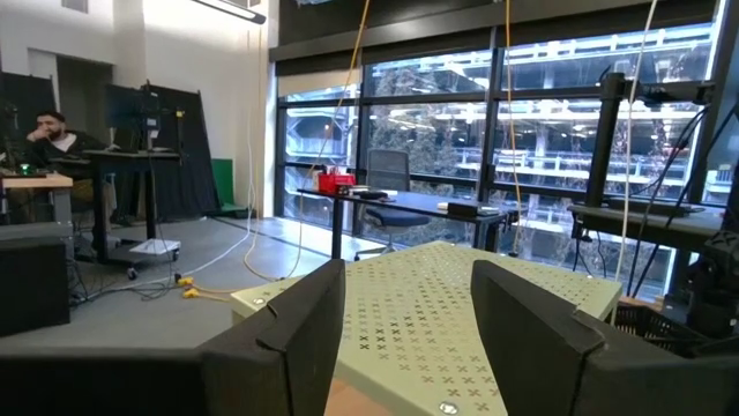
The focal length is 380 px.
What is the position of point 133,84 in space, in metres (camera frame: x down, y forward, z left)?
(-1.493, 4.363, 2.825)

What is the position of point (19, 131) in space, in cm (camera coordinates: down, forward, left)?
(-53.6, 246.8, 236.0)

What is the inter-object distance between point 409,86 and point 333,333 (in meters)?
4.066

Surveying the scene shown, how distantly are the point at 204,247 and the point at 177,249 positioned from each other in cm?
44.4

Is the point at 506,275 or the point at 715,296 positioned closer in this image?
the point at 506,275

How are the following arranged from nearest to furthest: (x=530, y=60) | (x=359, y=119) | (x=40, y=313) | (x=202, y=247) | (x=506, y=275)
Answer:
(x=506, y=275) < (x=40, y=313) < (x=530, y=60) < (x=202, y=247) < (x=359, y=119)

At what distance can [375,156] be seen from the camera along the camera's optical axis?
141.66 inches

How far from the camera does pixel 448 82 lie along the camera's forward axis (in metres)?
3.643

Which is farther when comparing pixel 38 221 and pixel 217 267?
pixel 217 267

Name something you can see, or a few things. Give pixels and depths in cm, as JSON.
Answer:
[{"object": "pale green perforated stand", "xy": [439, 306], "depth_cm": 31.5}]

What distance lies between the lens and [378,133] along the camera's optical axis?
4.218 metres

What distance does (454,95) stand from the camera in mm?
3605

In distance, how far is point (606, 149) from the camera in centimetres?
111.1

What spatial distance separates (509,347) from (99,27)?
585.1 centimetres

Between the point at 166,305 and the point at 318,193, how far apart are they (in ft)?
4.164

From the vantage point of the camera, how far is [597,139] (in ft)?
3.695

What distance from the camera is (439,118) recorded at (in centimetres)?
374.7

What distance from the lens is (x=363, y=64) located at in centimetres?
418.4
